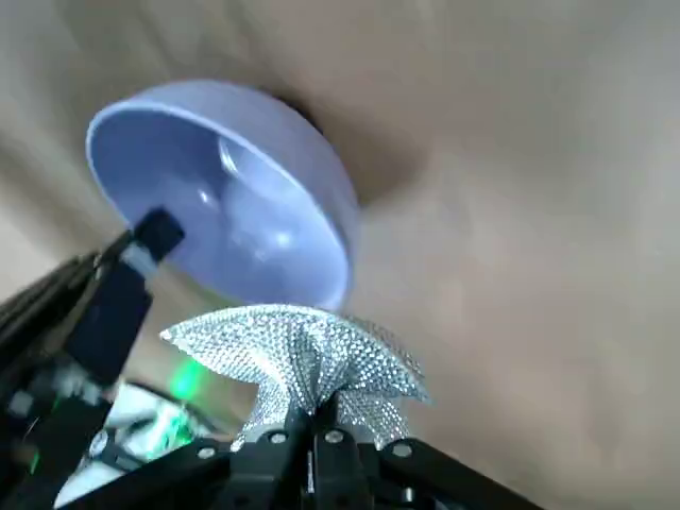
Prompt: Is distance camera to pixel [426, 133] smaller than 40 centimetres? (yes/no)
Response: Yes

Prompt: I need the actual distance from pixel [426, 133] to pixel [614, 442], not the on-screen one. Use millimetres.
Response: 347 millimetres

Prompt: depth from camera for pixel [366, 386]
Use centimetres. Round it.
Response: 13 centimetres

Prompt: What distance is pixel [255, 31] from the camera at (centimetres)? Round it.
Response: 18 centimetres

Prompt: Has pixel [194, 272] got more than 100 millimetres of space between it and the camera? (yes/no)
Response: Yes

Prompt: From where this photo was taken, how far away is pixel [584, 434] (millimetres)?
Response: 367 millimetres

